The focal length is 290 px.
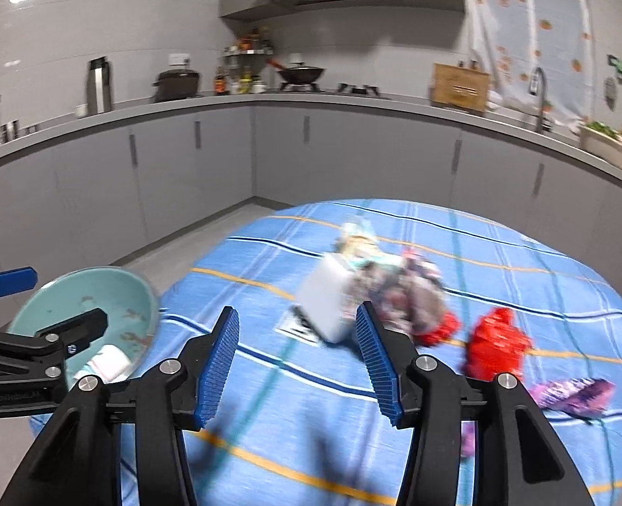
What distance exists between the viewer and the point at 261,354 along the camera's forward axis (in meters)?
0.21

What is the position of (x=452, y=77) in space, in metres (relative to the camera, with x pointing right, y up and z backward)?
(0.853, 1.011, -1.323)

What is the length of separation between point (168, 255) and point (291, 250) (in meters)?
1.29

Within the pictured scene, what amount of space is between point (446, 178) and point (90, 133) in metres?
1.61

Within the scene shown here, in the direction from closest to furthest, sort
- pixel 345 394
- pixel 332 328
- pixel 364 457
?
1. pixel 364 457
2. pixel 345 394
3. pixel 332 328

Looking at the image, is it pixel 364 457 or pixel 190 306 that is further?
pixel 190 306

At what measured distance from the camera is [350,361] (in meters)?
0.22

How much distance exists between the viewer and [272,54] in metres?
1.86

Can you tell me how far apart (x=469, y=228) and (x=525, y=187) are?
3.232ft

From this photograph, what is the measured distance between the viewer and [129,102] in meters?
1.37

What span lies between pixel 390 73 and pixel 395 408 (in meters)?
2.02

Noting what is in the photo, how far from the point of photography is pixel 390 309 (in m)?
0.21

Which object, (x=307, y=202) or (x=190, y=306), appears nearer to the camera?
(x=190, y=306)

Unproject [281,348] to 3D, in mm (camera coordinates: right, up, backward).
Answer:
(-23, -77, -223)

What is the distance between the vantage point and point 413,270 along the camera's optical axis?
21.6 centimetres

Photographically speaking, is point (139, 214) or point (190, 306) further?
point (139, 214)

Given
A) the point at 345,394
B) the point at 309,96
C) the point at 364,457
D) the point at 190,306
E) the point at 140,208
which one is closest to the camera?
the point at 364,457

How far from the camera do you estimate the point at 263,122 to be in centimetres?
164.2

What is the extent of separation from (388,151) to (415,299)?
1292mm

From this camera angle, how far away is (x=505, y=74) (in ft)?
4.03

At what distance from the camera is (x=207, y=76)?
180.2cm

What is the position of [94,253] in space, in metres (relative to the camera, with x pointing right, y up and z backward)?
(-0.992, -0.017, -1.061)

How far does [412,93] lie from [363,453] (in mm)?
1951
